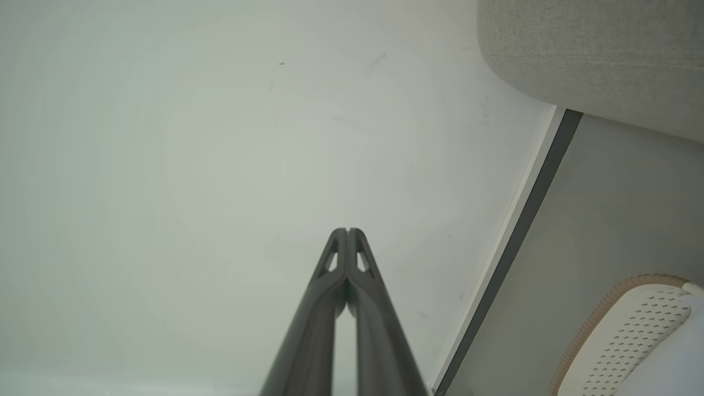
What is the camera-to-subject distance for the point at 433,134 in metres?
0.527

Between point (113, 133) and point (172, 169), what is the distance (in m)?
0.123

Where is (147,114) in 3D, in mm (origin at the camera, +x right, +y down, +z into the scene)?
(-379, -198, 493)

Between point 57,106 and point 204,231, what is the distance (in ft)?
1.161

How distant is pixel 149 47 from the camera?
442mm

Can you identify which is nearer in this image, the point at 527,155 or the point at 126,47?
the point at 126,47

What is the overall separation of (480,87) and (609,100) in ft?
1.062

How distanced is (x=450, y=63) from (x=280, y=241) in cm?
50.2

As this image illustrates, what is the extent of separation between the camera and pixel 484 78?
483 mm

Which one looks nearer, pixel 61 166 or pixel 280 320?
pixel 61 166

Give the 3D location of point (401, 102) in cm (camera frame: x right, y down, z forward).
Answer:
(9.5, -21.9, 49.8)

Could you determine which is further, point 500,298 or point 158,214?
point 500,298

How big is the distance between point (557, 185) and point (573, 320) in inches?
11.06

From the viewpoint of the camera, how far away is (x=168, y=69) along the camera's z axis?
0.460m

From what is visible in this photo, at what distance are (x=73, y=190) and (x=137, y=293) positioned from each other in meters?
0.296

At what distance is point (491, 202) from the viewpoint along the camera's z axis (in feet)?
1.970

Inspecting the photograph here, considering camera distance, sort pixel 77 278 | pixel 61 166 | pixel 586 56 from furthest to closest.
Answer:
pixel 77 278 > pixel 61 166 > pixel 586 56

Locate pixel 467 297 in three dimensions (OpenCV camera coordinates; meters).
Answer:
(0.321, 0.213, 0.729)

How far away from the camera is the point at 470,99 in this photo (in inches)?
19.65

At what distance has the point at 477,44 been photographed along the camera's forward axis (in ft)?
1.493

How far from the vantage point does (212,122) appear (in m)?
0.505

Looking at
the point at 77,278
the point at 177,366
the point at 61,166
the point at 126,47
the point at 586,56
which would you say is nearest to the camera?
the point at 586,56

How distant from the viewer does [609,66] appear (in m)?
0.177
